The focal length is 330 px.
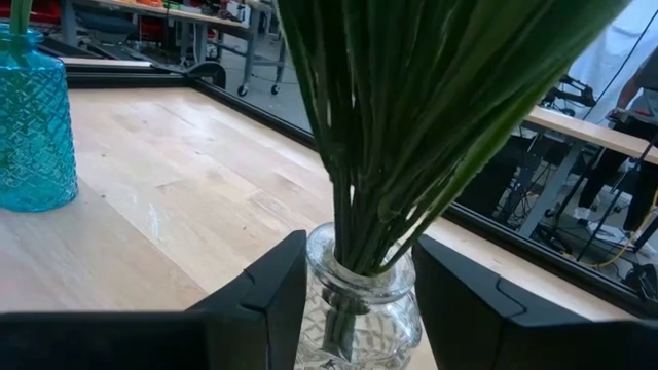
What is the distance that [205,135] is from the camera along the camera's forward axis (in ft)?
1.558

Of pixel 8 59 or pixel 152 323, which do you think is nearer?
pixel 152 323

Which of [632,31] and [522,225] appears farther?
[632,31]

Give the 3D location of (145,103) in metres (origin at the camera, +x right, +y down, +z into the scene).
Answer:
(-0.296, -0.134, 0.527)

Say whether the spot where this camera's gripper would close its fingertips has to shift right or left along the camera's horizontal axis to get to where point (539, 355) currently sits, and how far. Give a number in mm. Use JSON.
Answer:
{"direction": "right", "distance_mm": 21}

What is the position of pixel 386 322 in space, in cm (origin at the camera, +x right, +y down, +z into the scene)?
(1.6, 3.8, 9.3)

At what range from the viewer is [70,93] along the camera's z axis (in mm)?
488

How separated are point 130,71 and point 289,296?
2.206 feet

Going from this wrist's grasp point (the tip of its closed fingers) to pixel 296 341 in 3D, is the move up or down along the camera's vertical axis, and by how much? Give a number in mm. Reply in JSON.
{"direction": "down", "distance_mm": 22}

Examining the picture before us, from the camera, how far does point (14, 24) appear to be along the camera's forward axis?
0.217 meters

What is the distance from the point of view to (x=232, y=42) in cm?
385.5

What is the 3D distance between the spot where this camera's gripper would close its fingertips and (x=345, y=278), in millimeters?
21

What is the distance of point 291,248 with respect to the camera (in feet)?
0.297

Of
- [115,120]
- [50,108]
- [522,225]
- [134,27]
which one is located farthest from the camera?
[134,27]

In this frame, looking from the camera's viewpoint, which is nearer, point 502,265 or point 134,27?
point 502,265

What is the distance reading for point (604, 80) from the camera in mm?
2607

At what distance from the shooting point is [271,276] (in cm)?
7.2

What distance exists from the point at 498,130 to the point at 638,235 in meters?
3.328

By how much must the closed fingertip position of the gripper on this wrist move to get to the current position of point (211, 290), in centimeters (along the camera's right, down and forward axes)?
(-9.8, 5.7, 13.2)

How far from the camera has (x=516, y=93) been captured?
6.3 centimetres

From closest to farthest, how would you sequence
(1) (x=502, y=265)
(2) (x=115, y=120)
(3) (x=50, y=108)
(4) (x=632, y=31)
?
(3) (x=50, y=108), (1) (x=502, y=265), (2) (x=115, y=120), (4) (x=632, y=31)

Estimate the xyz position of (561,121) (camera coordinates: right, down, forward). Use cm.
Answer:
(120.8, -34.0, 171.4)

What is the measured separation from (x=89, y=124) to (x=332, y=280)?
1.507ft

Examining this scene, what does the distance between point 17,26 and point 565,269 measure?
21.39 inches

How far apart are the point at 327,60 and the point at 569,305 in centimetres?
39.4

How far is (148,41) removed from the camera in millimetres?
3703

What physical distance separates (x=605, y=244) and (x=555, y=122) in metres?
1.323
